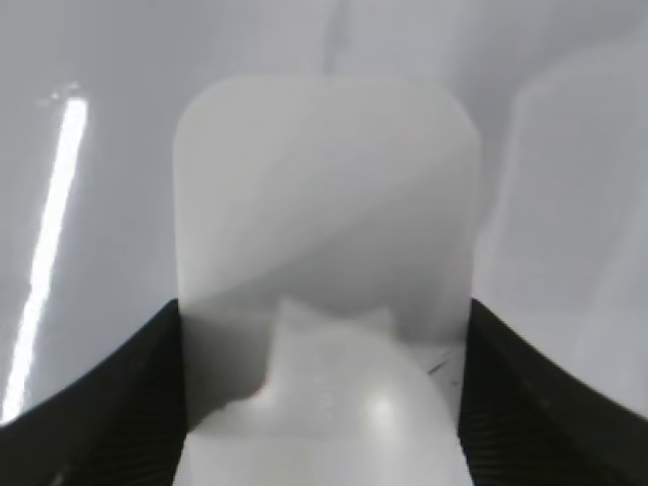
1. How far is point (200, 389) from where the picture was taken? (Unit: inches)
4.2 in
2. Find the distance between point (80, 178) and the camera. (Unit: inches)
8.5 in
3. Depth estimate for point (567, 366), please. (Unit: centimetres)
21.2 cm
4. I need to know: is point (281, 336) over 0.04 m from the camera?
yep
